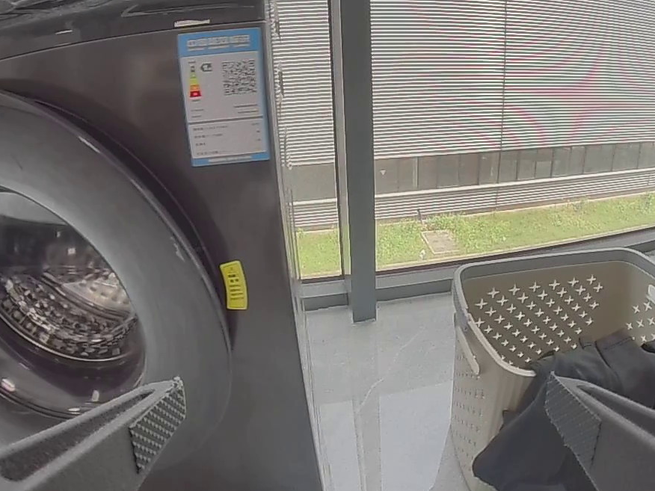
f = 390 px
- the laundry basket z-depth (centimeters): 65
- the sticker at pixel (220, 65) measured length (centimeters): 11
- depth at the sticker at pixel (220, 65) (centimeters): 29
